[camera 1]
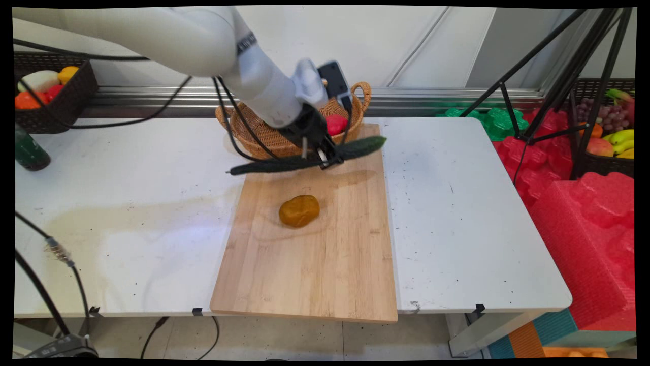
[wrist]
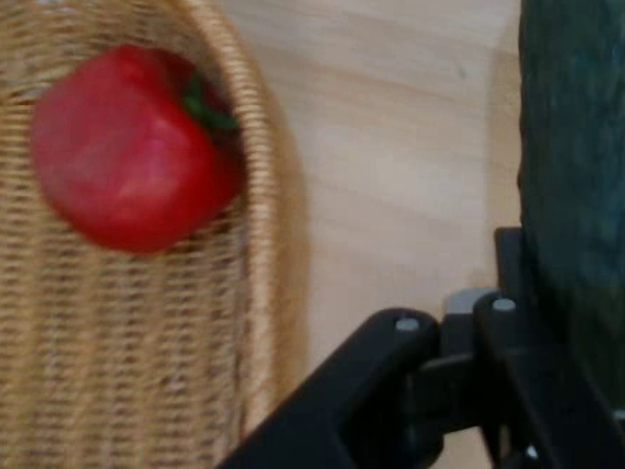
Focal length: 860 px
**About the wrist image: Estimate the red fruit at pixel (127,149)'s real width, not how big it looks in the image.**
about 68 millimeters

